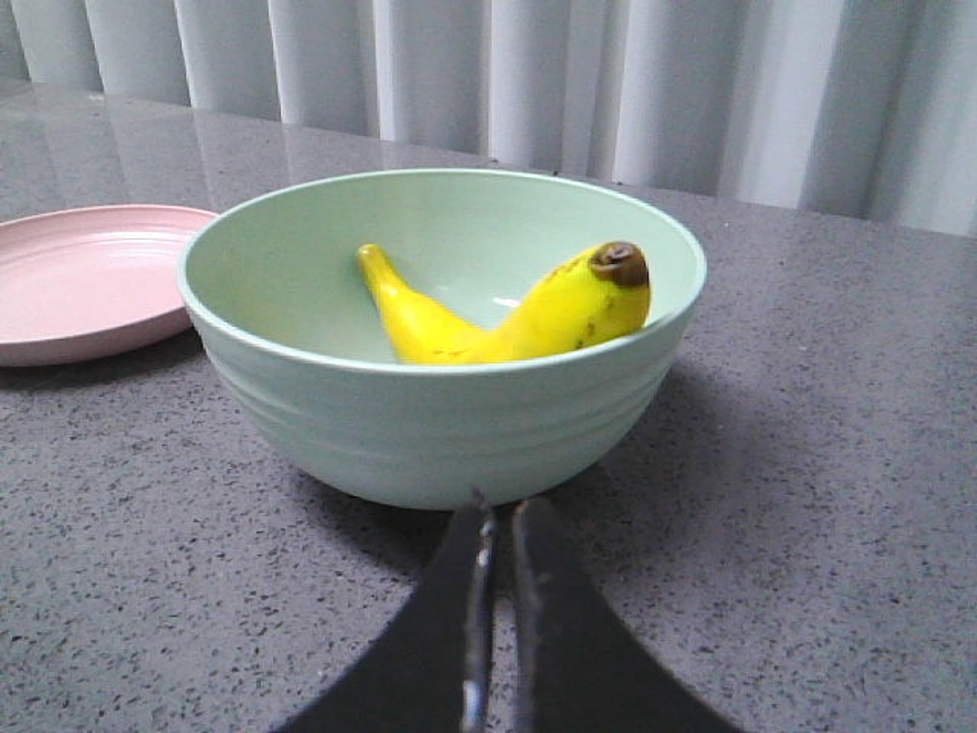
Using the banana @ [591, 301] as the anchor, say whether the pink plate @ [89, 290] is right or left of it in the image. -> left
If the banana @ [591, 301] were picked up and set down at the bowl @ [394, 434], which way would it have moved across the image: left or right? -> left
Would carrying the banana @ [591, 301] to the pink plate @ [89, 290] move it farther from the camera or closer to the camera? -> farther
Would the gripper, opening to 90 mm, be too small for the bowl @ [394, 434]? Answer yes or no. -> yes
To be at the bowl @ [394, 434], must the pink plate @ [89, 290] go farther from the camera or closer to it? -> closer
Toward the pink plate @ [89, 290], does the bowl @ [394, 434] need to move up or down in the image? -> up
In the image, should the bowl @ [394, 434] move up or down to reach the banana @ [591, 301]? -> up
